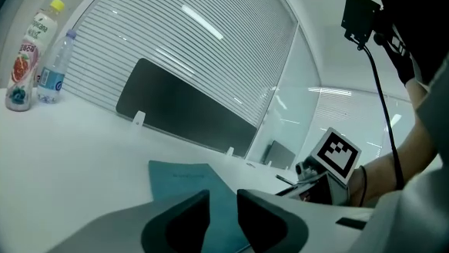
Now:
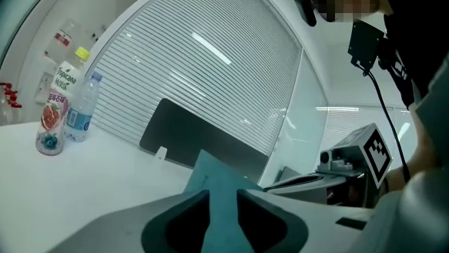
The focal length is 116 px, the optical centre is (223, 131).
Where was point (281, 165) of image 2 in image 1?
[270, 139]
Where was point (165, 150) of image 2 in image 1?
[143, 114]
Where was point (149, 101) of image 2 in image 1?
[129, 65]
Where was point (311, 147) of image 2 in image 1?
[301, 128]
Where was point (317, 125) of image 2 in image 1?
[308, 107]
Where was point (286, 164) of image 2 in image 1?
[275, 139]
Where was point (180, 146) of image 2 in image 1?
[160, 112]
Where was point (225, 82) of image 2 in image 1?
[212, 49]
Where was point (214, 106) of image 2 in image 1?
[199, 72]
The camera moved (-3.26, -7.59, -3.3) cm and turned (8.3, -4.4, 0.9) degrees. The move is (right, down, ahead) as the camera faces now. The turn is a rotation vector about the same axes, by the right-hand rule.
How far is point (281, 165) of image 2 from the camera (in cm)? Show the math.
In image 1: (270, 139)
Lens distortion: too large to triangulate
Depth by eye ≈ 99.8 cm
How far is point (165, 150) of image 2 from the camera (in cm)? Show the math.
In image 1: (143, 114)
Lens distortion: too large to triangulate
Depth by eye ≈ 47.2 cm
